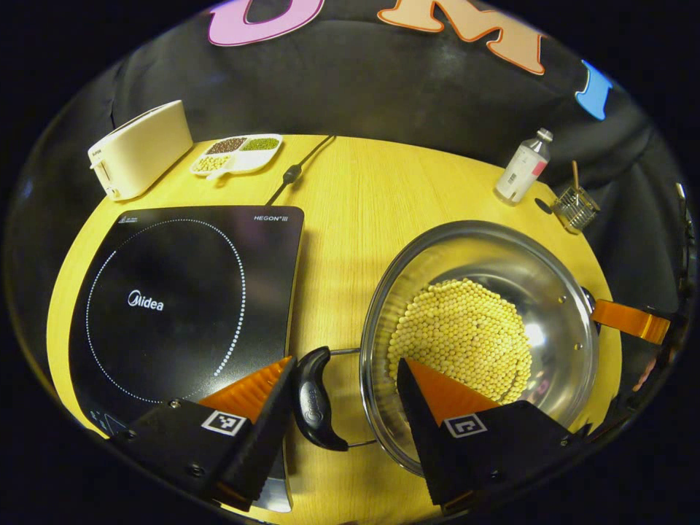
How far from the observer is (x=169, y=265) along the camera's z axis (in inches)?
6.46

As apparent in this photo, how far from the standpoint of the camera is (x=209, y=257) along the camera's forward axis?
0.176m

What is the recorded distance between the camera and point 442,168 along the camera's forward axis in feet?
1.306

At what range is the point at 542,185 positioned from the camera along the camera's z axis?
46.6cm

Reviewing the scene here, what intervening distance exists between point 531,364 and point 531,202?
1.345 feet

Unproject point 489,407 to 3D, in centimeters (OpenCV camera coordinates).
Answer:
(6.3, 7.4, 7.1)

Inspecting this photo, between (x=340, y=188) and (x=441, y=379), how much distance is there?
300mm

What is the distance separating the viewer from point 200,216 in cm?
20.1

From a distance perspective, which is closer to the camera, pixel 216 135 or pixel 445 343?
pixel 445 343

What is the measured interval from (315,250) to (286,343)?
0.426 ft

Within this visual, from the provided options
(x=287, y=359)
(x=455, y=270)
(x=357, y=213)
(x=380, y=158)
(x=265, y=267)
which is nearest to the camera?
(x=287, y=359)

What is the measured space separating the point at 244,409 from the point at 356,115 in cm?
52.3

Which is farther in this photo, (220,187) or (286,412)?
(220,187)

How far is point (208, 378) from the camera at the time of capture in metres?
0.121

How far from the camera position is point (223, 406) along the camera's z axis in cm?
7.3

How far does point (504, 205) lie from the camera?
35.7 cm

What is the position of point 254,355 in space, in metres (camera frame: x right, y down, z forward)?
(-0.065, 0.072, 0.138)
